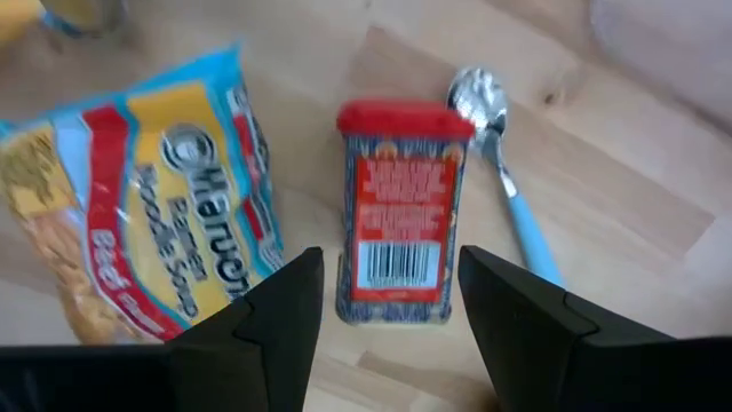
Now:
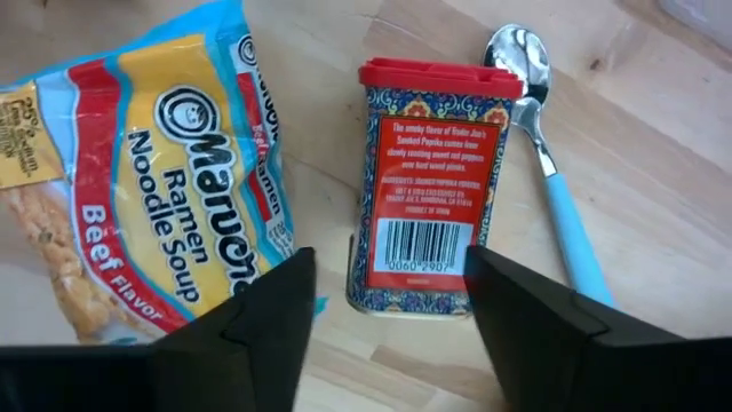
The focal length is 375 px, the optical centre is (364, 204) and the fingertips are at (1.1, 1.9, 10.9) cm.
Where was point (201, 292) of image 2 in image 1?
[201, 307]
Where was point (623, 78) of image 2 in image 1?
[576, 111]
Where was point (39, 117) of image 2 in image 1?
[55, 153]
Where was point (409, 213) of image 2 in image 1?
[385, 237]
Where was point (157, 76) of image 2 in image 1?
[162, 117]
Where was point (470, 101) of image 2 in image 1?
[430, 143]
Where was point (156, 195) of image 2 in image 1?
[160, 220]
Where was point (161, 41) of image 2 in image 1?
[166, 88]
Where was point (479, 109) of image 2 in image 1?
[438, 149]
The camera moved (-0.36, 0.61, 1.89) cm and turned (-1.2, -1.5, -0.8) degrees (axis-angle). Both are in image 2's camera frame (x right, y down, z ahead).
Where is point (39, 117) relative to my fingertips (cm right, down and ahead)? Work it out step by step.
Same point in image 1: (55, 153)
Lens distortion: small
Corrected for the turn = (55, 153) rotated by (1.2, 1.5, 0.8) degrees = (71, 142)
Parallax in x = 71 - 39 = 32 px
Pixels from centre = 71 - 364 = -293 px
Depth = (focal length * move right - pixels from centre * move ahead) / parallax = (375 * (-0.36) - (-293) * 1.89) / 32 = (-135 - (-553.77)) / 32 = 418.77 / 32 = 13.1 cm
Right of the camera: about -11.5 cm
Down from the camera: about -3.1 cm
Offset = (right, down, depth) - fingertips = (-11.5, -3.1, 13.1) - (1.1, 1.9, 10.9) = (-12.6, -5.0, 2.2) cm
Between the fingers? no
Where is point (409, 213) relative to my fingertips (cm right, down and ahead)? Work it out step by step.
Same point in image 1: (385, 237)
Lens distortion: small
Corrected for the turn = (385, 237) rotated by (1.2, 1.5, 0.8) degrees = (394, 230)
Parallax in y = 230 - 213 = 17 px
Pixels from centre = 230 - 204 = 26 px
Depth = (focal length * move down - pixels from centre * move ahead) / parallax = (375 * 0.61 - 26 * 1.89) / 17 = (228.75 - 49.14) / 17 = 179.61 / 17 = 10.6 cm
Right of the camera = (x - centre x) * depth / focal length = (409 - 364) * 10.6 / 375 = 1.3 cm
Down from the camera = (y - centre y) * depth / focal length = (213 - 204) * 10.6 / 375 = 0.3 cm
Offset = (right, down, depth) - fingertips = (1.3, 0.3, 10.6) - (1.1, 1.9, 10.9) = (0.2, -1.6, -0.3) cm
Between the fingers? maybe
